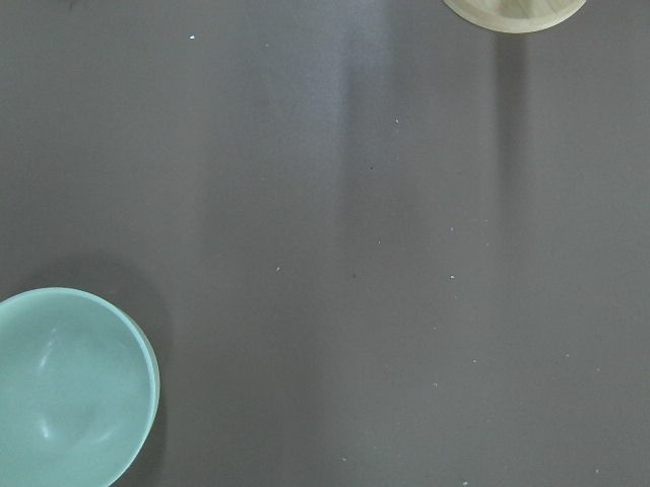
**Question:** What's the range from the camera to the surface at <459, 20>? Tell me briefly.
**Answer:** About 389 millimetres from the camera.

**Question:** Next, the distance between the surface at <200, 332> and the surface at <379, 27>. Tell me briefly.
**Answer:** They're about 284 millimetres apart.

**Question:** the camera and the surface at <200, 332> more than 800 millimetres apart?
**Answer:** No.

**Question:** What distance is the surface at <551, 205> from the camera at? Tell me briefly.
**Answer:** Looks like 367 millimetres.

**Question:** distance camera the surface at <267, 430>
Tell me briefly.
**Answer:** Around 344 millimetres.

